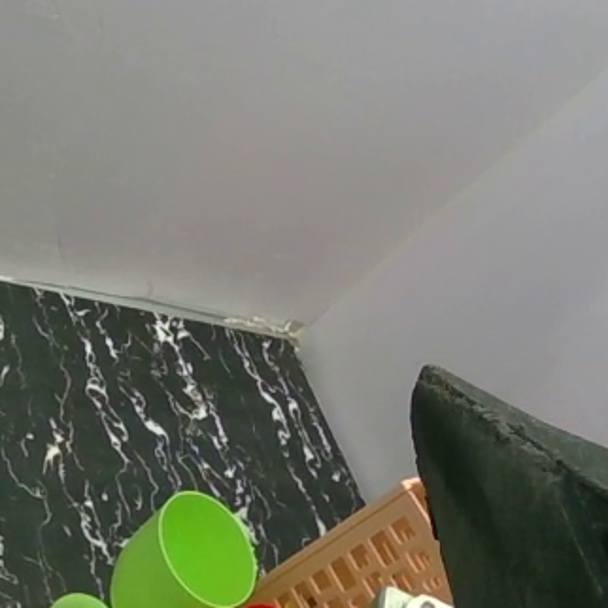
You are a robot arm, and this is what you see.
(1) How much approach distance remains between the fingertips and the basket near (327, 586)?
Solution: The basket near (327, 586) is 10.0 centimetres ahead.
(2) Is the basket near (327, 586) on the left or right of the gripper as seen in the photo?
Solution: right
